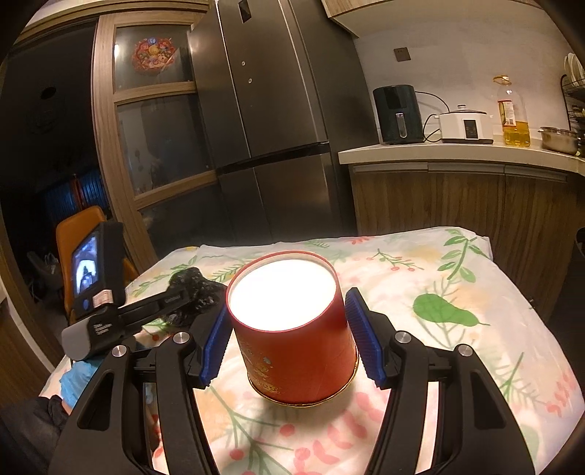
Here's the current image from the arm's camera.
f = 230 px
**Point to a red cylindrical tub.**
(293, 329)

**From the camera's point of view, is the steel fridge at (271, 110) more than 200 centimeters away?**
No.

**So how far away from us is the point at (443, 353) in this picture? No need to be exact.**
6 centimeters.

